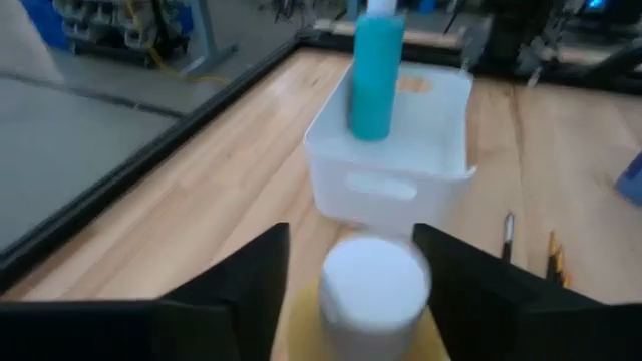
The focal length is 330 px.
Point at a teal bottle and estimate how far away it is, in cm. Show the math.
Location: (374, 74)
Endpoints: (353, 68), (397, 72)
Apparent size = sqrt((397 - 353)**2 + (72 - 68)**2) = 44 px
Real size ~ 4.7 cm
Distance from the camera = focal length * real size / apparent size = 330 * 4.7 / 44 = 35.2 cm
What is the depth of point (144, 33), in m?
2.47
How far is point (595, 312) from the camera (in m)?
0.04
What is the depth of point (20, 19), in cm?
343.9
